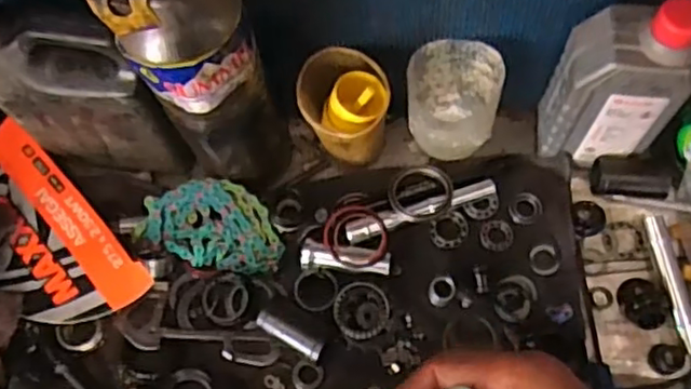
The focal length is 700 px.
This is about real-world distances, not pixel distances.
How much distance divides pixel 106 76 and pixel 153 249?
0.15 meters

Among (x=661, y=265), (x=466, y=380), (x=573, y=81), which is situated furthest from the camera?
(x=661, y=265)

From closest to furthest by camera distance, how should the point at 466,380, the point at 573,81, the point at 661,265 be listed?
the point at 466,380 < the point at 573,81 < the point at 661,265

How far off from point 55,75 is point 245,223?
178mm

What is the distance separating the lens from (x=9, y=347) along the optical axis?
1.792 feet

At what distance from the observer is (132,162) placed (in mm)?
576

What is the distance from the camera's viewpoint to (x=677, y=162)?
557 mm

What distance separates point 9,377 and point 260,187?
0.779ft

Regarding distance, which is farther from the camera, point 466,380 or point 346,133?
point 346,133

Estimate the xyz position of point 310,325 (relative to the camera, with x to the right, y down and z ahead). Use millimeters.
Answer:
(-27, 101, 541)

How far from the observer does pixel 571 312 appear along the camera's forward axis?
1.764 feet

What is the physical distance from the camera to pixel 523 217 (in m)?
0.57

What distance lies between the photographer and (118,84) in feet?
1.56

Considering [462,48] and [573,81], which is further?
[462,48]

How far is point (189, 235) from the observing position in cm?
56.6

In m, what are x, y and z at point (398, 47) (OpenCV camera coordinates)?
(0.040, -0.111, 0.523)

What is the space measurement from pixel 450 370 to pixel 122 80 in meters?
0.29

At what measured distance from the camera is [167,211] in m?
0.56

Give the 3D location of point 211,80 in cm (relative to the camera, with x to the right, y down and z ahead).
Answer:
(-8.0, -6.8, 41.8)

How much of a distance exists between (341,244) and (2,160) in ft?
0.96

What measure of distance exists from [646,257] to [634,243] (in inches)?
0.57

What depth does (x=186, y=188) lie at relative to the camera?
55.5 cm
